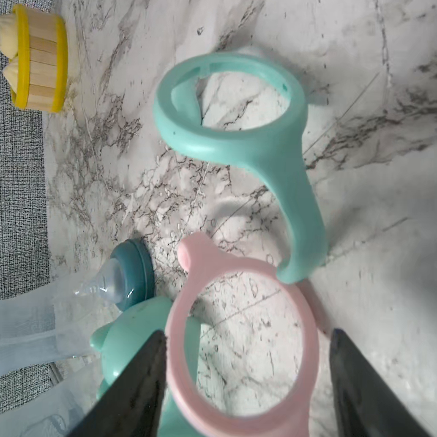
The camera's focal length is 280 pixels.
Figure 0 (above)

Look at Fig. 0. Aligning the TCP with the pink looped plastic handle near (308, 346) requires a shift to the right.
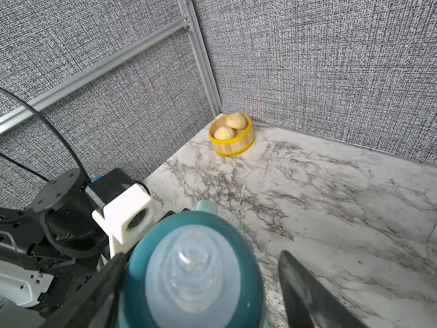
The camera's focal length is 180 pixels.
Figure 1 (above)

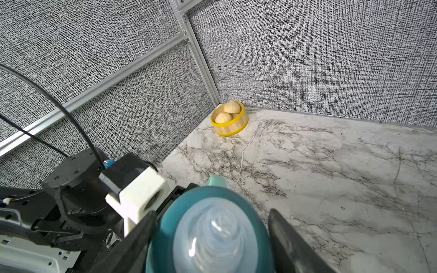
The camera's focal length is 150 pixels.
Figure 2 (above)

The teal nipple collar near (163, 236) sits 0.03 meters from the gripper's fingertips.
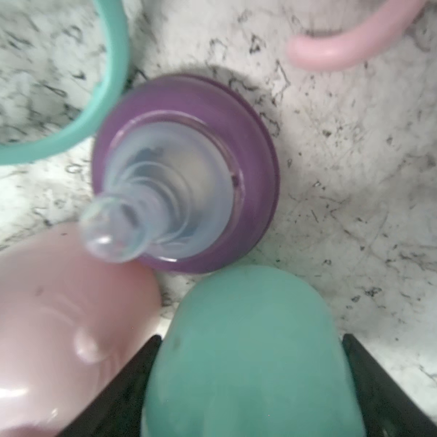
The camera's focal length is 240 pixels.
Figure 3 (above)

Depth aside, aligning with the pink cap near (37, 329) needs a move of 0.06 meters left and 0.03 meters up.
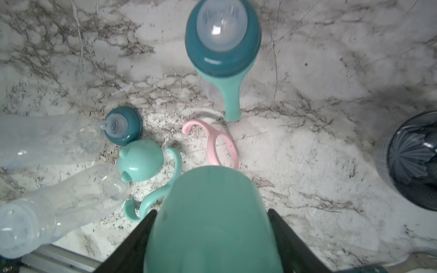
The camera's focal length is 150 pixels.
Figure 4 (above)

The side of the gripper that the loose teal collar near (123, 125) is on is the left.
